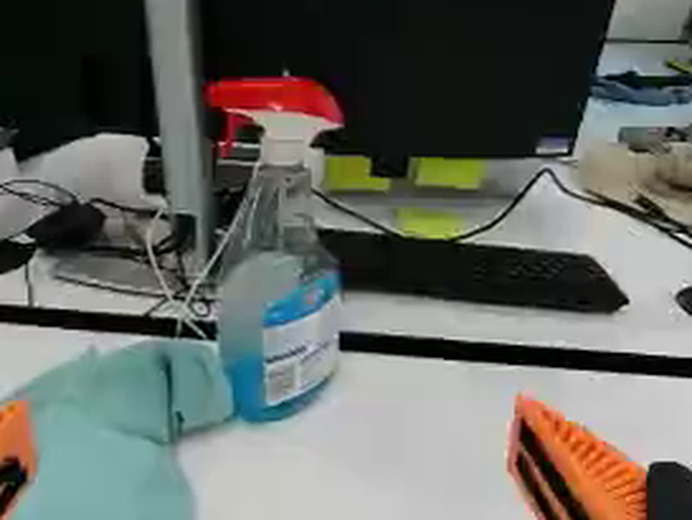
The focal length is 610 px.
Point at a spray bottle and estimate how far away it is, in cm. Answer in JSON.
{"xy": [277, 285], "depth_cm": 44.7}
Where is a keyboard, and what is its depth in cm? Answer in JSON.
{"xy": [378, 265], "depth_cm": 68.6}
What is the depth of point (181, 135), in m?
0.579
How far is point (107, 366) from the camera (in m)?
0.474
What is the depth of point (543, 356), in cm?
59.3
